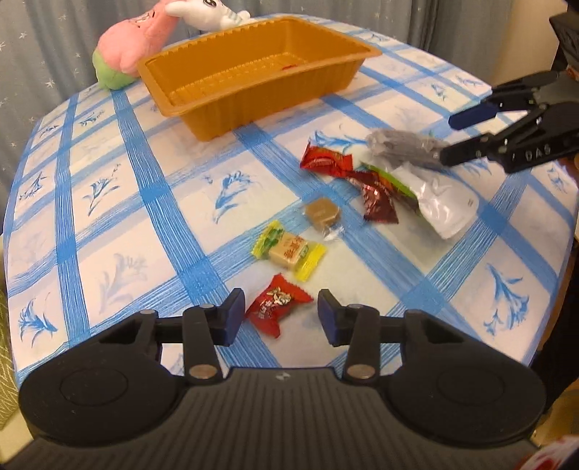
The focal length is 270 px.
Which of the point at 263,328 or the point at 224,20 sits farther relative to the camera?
the point at 224,20

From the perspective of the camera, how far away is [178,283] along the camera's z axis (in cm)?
18.5

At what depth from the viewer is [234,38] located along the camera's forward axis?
1.115 ft

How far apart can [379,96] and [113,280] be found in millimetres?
368

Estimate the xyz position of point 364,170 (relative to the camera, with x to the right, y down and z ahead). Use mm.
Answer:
(74, -53, 234)

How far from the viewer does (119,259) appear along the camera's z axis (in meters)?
0.199

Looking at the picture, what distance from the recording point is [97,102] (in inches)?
15.56

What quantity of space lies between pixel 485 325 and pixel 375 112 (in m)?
0.256

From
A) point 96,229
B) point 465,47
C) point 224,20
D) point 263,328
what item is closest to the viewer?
point 263,328

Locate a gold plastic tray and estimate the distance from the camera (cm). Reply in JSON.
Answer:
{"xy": [261, 98], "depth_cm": 25.5}

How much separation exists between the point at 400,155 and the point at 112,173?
301 mm

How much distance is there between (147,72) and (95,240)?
0.709 feet

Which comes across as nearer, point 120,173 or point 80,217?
point 80,217

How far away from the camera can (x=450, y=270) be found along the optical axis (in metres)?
0.174

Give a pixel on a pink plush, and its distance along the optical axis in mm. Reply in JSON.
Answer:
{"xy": [134, 47], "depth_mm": 330}

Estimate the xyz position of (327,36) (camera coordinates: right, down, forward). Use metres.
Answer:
(0.066, -0.280, 0.316)

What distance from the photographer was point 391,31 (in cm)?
93.0

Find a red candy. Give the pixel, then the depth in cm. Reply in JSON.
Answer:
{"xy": [277, 307], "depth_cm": 16.2}

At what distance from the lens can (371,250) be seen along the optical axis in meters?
0.190

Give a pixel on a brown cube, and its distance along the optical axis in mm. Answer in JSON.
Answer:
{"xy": [322, 213], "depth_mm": 198}

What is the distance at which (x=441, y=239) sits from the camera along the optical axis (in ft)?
0.623

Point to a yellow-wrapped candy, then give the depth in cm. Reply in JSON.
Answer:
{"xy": [290, 251], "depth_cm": 18.3}
